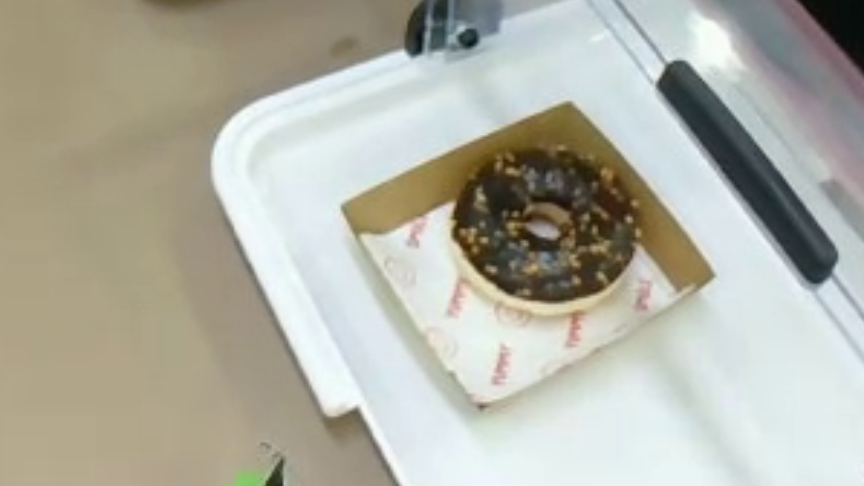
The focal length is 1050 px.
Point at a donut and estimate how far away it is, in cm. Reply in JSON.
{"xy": [541, 227], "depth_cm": 52.3}
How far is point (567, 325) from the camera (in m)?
0.51
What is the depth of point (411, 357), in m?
0.50
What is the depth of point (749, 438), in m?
0.50
